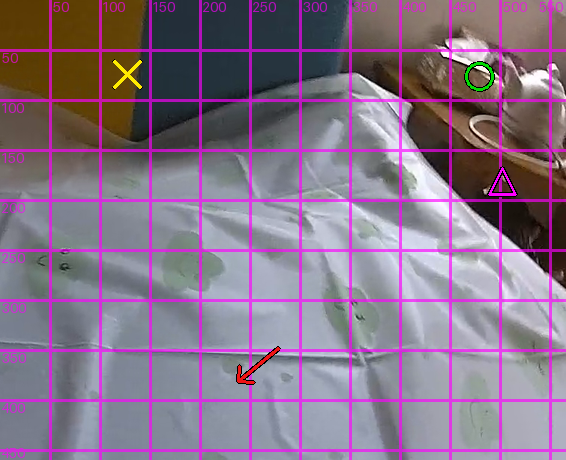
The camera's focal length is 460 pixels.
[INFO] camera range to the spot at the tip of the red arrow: 10.4 inches
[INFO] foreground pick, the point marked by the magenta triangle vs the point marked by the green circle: the point marked by the magenta triangle
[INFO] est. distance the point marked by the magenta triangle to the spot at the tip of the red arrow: 27.4 inches
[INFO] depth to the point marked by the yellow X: 31.5 inches
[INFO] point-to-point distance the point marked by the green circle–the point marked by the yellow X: 29.4 inches
